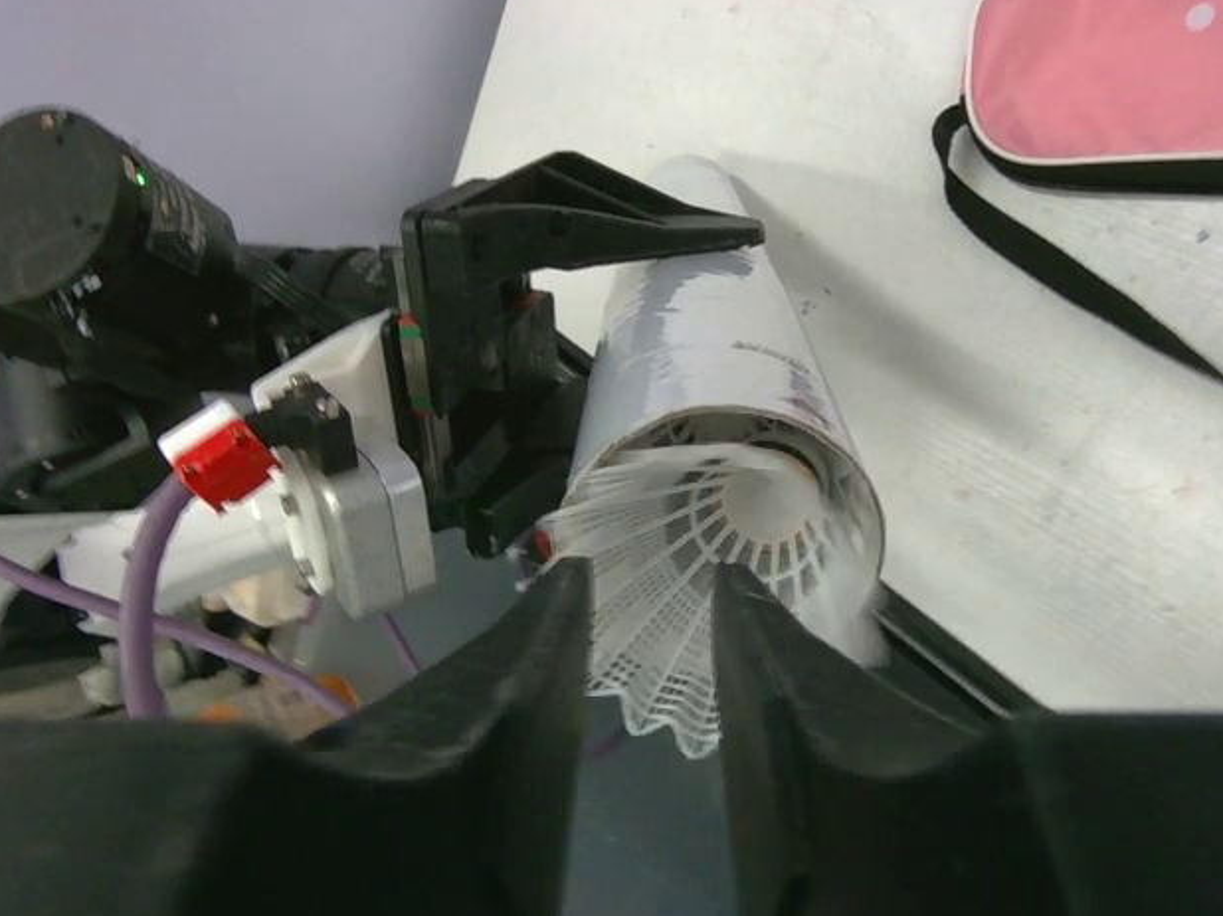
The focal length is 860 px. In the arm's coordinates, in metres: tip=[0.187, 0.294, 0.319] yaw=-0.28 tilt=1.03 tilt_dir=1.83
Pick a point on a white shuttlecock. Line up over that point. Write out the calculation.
White shuttlecock: pixel (675, 511)
Going straight down, the gripper lands at: (801, 541)
Offset right in the picture ≈ -0.023 m
Offset up in the picture ≈ 0.006 m
Picture right, in the arm's axes = (cos(yaw), sin(yaw)) = (cos(-0.28), sin(-0.28)) = (0.961, -0.276)
Picture up, in the arm's axes = (-sin(yaw), cos(yaw)) = (0.276, 0.961)
Move = offset right × picture right + offset up × picture up = -0.023 × (0.961, -0.276) + 0.006 × (0.276, 0.961) = (-0.020, 0.012) m
New position = tip + move = (0.187, 0.294) + (-0.020, 0.012) = (0.167, 0.306) m
Length of the move = √((-0.020)² + 0.012²) = 0.023 m
Lined up before moving (within 0.02 m)? 0.023 ≥ 0.02, so no
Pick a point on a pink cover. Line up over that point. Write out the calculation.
Pink cover: pixel (1119, 76)
Going straight down, the gripper lands at: (801, 541)
Offset right in the picture ≈ 0.002 m
Offset up in the picture ≈ 0.177 m
Picture right, in the arm's axes = (cos(yaw), sin(yaw)) = (cos(-0.28), sin(-0.28)) = (0.961, -0.276)
Picture up, in the arm's axes = (-sin(yaw), cos(yaw)) = (0.276, 0.961)
Move = offset right × picture right + offset up × picture up = 0.002 × (0.961, -0.276) + 0.177 × (0.276, 0.961) = (0.051, 0.170) m
New position = tip + move = (0.187, 0.294) + (0.051, 0.170) = (0.238, 0.464) m
Length of the move = √(0.051² + 0.170²) = 0.177 m
Lined up before moving (within 0.02 m)? 0.177 ≥ 0.02, so no
